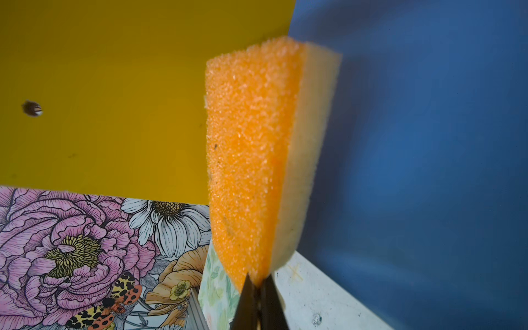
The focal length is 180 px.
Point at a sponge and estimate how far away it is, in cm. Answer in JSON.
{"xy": [270, 84], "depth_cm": 6.4}
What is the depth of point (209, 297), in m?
0.492
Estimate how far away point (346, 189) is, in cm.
8.9
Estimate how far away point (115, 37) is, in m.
0.094
